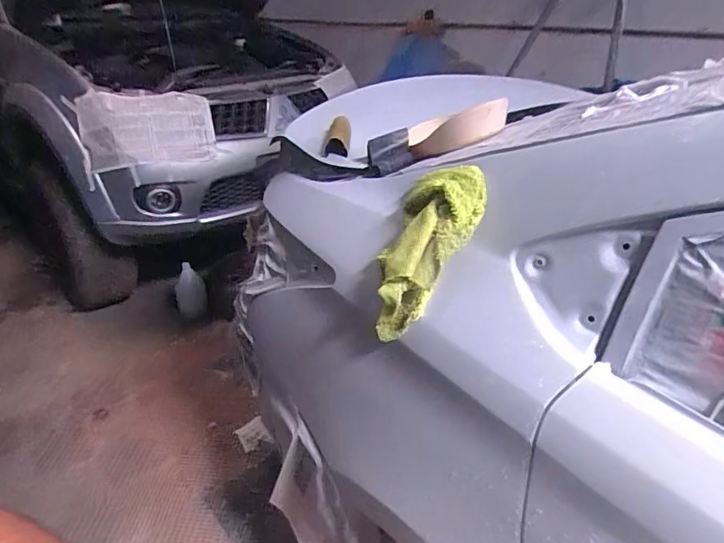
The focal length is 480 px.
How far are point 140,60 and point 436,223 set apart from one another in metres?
1.394

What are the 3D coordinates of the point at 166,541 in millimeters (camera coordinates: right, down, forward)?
(-579, 798, 1382)

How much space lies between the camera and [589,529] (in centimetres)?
55.4

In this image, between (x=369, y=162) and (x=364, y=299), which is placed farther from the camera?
(x=369, y=162)

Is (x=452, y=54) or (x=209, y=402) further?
(x=452, y=54)

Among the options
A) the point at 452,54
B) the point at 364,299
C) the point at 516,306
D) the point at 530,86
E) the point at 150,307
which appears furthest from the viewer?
the point at 452,54

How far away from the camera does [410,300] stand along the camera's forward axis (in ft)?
2.327

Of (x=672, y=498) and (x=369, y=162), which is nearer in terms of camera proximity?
(x=672, y=498)

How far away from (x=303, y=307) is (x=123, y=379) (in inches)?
49.22

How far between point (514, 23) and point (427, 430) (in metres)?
1.989

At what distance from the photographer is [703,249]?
51.0 cm

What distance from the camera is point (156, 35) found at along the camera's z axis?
1493mm

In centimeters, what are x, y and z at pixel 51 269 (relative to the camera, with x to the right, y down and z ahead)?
(-150.7, -1.0, 222.4)

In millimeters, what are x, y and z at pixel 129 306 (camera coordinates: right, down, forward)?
(-1041, 155, 2079)

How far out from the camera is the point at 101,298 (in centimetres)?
201.8

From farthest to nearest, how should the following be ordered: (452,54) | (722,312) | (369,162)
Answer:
(452,54) > (369,162) > (722,312)

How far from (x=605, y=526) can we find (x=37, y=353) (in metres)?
2.056

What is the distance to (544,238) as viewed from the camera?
0.630 m

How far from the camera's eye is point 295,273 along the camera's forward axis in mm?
973

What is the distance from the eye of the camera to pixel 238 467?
1578 mm

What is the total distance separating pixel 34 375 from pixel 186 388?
60.1 centimetres

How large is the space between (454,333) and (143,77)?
1.492 meters

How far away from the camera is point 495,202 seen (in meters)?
0.697
